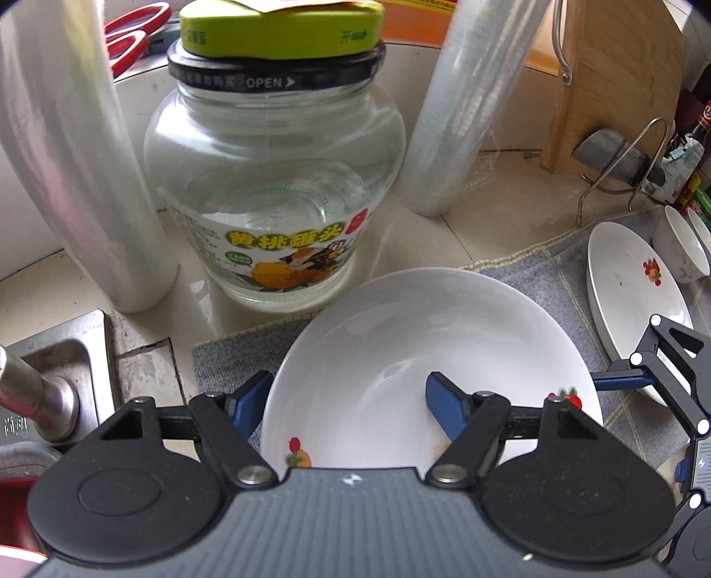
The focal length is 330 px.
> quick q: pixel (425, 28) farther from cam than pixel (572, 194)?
No
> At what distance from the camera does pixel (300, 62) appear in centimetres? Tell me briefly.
Around 7.7 centimetres.
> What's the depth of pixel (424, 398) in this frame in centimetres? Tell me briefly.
Roughly 16.8 centimetres from the viewpoint.
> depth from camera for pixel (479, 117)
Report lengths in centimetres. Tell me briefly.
It's roughly 17.1 centimetres from the lens.
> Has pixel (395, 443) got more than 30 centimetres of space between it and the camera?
No
